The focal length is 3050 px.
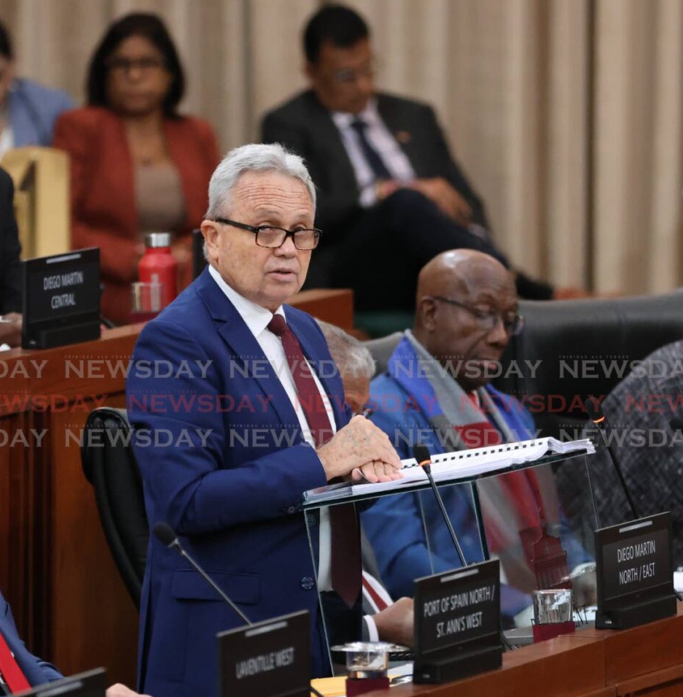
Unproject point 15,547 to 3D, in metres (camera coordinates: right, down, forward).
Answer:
(-0.60, 0.37, 5.59)

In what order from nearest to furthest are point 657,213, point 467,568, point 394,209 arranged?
1. point 467,568
2. point 394,209
3. point 657,213

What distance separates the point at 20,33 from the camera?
10595 mm

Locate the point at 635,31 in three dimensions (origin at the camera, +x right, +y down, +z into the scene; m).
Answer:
(1.08, -1.16, 11.18)

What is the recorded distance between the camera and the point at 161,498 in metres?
4.12

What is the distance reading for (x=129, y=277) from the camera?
351 inches

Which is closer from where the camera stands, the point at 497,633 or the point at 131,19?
the point at 497,633

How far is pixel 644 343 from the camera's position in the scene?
24.6ft

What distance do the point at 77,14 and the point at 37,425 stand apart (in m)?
5.30

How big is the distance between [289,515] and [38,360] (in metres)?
1.46

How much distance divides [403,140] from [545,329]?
9.23ft

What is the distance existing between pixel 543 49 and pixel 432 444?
19.5 ft

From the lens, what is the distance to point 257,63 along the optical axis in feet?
35.7

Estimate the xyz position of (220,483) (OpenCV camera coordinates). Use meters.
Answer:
(-0.16, 0.18, 4.05)

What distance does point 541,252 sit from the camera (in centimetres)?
1147

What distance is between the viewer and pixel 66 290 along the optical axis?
5.80 metres

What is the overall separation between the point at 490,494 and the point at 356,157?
212 inches

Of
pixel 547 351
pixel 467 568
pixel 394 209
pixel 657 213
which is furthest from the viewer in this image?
pixel 657 213

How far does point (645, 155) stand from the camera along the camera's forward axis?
1128cm

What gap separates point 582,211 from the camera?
37.2 ft

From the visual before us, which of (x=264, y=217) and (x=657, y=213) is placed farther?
(x=657, y=213)

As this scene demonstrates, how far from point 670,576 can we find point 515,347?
2776 mm

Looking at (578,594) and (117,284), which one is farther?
(117,284)
